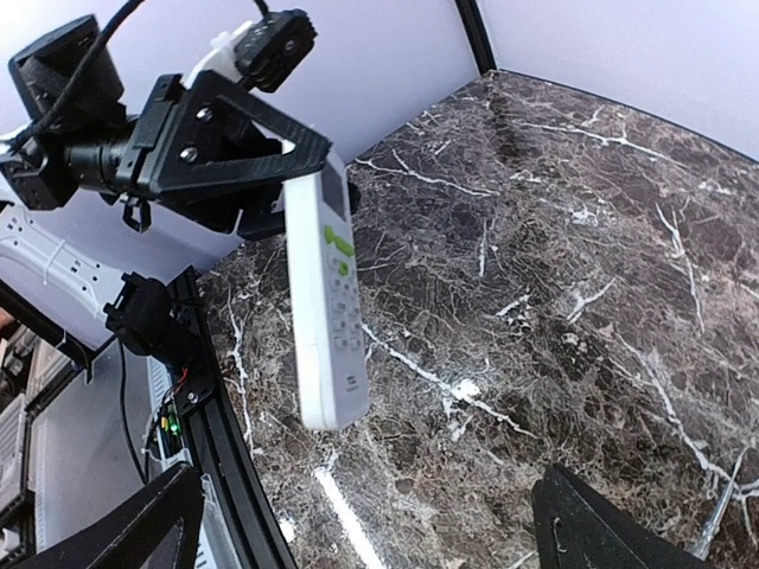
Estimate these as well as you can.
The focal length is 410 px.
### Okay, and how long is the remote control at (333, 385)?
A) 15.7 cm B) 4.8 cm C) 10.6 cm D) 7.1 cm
C

